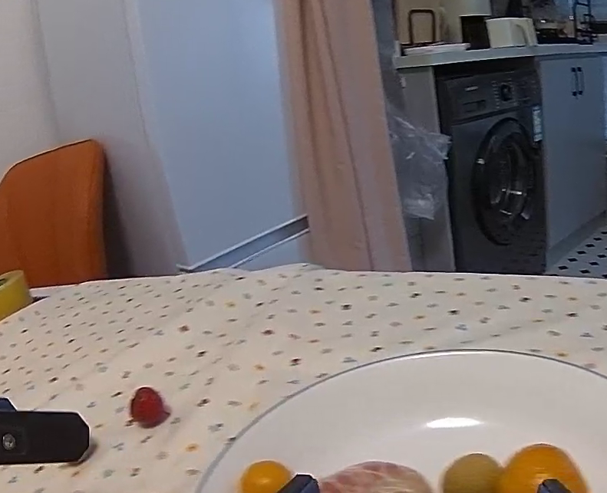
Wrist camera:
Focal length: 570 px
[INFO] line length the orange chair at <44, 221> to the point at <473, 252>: 1.25 m
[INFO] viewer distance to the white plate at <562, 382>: 0.24 m
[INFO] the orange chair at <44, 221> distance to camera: 1.22 m
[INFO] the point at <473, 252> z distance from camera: 1.75 m
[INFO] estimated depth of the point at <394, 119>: 1.45 m
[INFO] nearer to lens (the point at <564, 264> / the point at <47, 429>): the point at <47, 429>
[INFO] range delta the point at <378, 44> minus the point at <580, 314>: 0.98 m
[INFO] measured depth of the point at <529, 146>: 1.89 m
